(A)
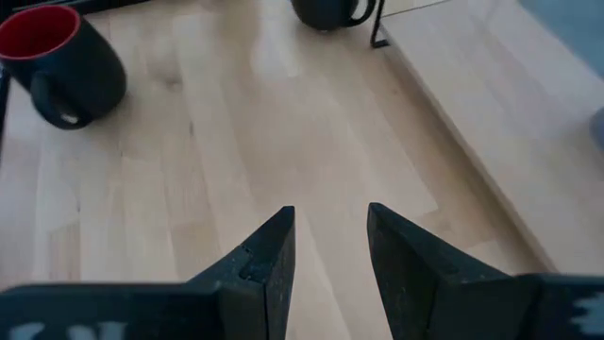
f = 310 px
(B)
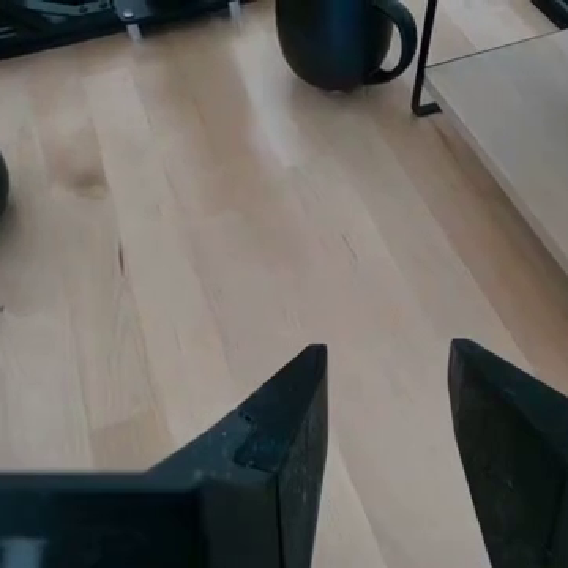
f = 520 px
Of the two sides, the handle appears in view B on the right.
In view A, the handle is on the left.
